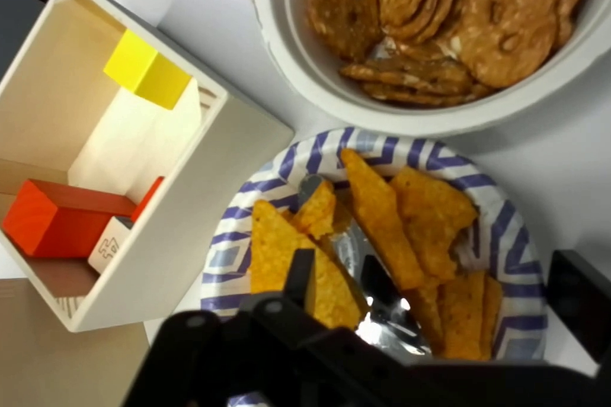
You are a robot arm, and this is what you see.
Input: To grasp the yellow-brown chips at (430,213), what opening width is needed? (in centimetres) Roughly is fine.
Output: 3 cm
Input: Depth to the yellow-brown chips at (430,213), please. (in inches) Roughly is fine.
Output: 7 in
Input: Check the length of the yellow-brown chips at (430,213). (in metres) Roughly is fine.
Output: 0.04 m
